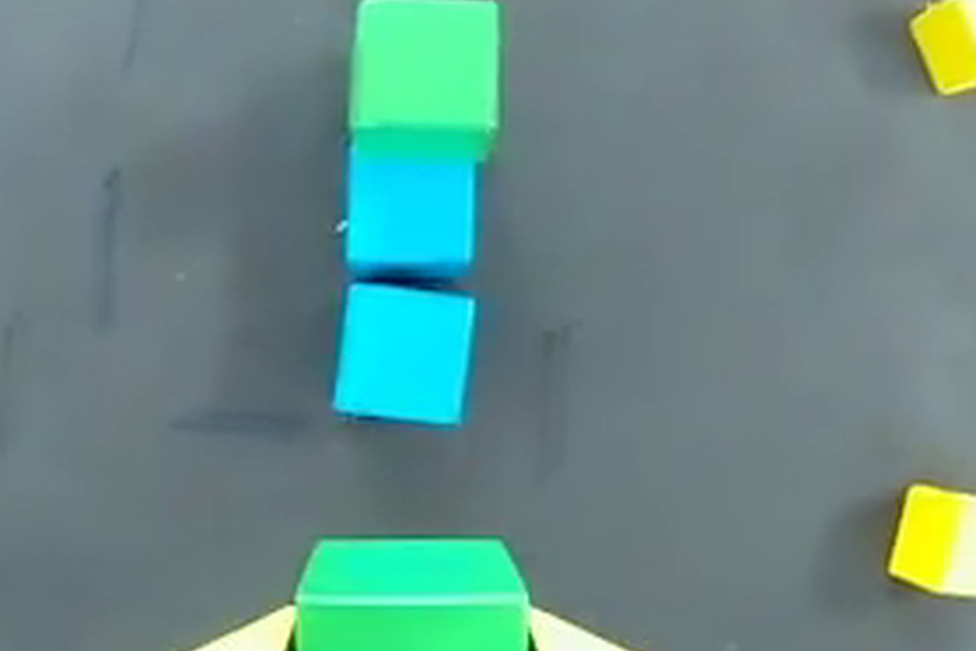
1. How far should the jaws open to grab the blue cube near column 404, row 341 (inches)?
The blue cube near column 404, row 341: about 1.2 in.
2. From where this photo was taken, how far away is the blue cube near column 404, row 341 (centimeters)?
17.5 cm or so.
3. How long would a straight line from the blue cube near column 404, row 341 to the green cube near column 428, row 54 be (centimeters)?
I get 6.7 cm.
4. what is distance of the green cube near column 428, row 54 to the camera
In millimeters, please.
Approximately 148 mm.
